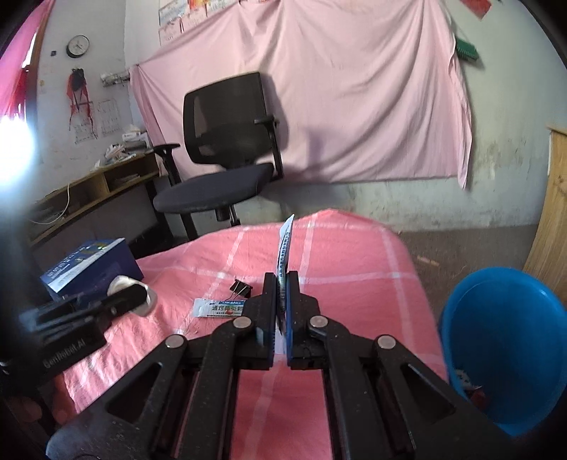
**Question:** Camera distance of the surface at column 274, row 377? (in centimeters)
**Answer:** about 13.2 cm

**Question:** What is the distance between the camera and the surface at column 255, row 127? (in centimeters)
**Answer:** about 96.3 cm

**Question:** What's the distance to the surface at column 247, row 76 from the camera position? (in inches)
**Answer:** about 35.2 in

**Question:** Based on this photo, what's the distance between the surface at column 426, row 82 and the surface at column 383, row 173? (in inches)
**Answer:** about 21.8 in

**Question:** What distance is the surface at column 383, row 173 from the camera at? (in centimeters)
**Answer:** about 99.7 cm

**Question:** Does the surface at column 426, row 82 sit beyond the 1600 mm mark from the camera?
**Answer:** no

